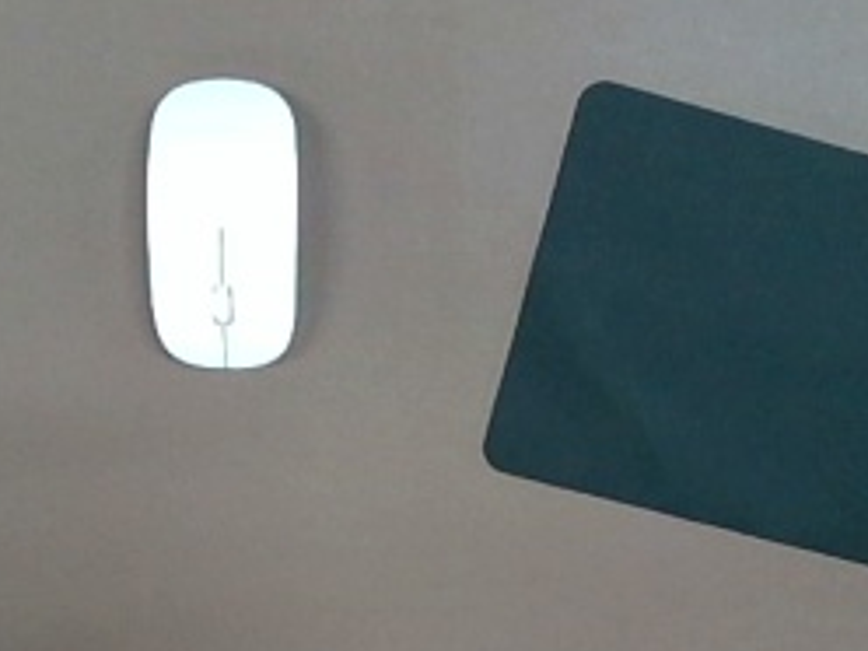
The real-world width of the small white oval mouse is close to 6 centimeters.
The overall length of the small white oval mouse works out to 11 centimeters.
